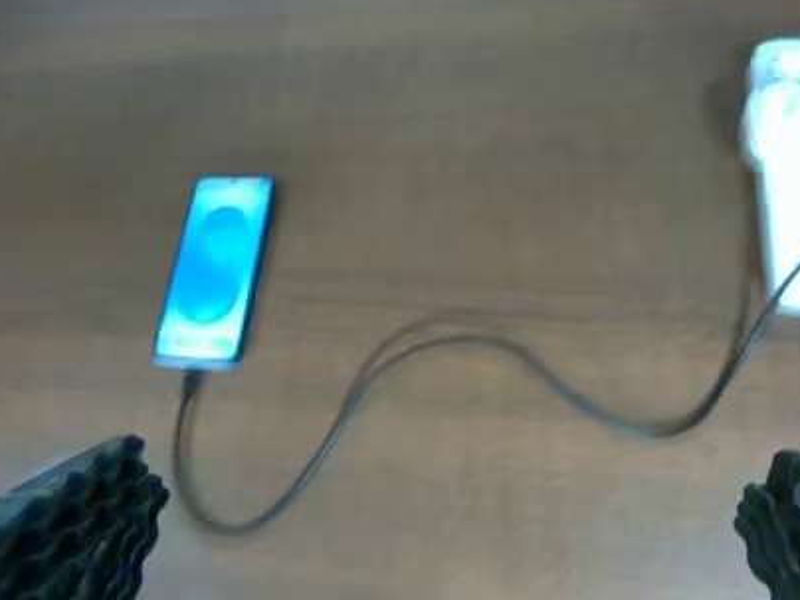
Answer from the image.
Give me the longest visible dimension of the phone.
6.4in
